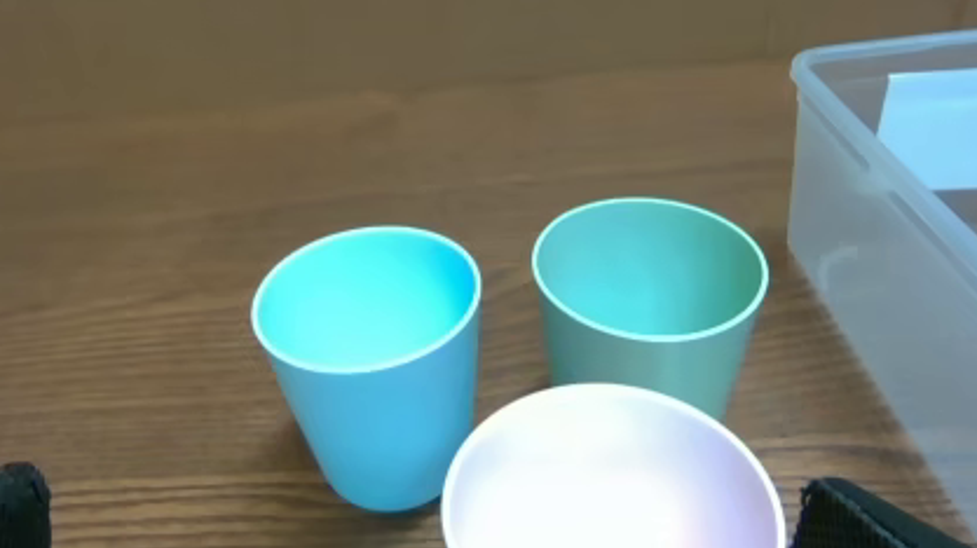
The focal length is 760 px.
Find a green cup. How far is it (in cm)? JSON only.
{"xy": [652, 275], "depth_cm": 29.4}
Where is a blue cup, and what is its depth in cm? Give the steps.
Position in the image: (366, 300)
Opposite edges: (365, 228), (365, 509)
Size in pixels = 509 - 228 = 281 px
Real size: about 10.1 cm
Depth = focal length * real size / size in pixels = 760 * 10.1 / 281 = 27.3 cm
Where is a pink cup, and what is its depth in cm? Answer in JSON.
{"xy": [610, 502], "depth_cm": 21.9}
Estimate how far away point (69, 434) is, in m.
0.326
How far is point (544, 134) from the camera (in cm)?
51.4
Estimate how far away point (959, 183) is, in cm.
36.7
